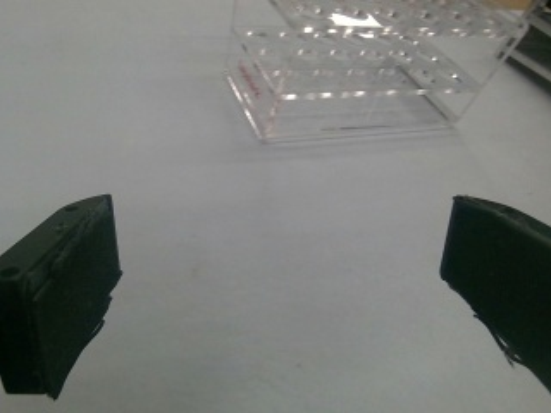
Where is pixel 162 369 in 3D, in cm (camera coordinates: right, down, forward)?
(-4.0, 5.8, 12.9)

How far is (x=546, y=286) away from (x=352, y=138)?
18.1cm

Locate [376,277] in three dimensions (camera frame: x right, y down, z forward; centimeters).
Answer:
(4.6, 3.3, 17.8)

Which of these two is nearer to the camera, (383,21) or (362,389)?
(362,389)

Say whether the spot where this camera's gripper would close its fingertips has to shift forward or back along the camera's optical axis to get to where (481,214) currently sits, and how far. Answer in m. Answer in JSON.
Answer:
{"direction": "back", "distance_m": 0.022}

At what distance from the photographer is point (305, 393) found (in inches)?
5.38

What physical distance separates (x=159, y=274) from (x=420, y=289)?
119 millimetres

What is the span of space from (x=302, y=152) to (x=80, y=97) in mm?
136

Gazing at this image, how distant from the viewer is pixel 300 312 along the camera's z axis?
15.7cm

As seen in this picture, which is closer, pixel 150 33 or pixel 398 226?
pixel 398 226

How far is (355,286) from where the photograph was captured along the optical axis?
0.172 metres

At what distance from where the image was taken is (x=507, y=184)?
0.825 feet

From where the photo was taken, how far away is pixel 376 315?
16.5 centimetres

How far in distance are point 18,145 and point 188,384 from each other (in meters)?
0.145

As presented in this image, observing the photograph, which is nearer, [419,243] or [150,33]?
[419,243]

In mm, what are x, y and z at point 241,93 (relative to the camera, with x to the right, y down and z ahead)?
(-23, -76, 250)

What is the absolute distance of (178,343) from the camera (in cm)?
13.6

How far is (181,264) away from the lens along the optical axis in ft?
0.517

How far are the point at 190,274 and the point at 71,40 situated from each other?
0.204 meters

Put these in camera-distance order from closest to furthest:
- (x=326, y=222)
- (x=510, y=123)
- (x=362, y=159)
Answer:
(x=326, y=222)
(x=362, y=159)
(x=510, y=123)

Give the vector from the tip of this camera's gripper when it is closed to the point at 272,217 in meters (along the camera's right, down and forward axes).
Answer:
(-0.001, 0.003, 0.075)

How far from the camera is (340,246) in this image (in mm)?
185

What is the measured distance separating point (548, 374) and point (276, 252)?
0.112 m

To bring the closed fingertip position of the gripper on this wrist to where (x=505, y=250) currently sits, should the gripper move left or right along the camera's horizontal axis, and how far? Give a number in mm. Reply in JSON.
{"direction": "right", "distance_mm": 49}

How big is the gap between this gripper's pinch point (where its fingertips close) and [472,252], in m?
0.052

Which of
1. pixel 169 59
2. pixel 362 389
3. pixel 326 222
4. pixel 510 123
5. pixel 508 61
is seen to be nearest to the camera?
pixel 362 389

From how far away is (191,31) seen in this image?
0.965 feet
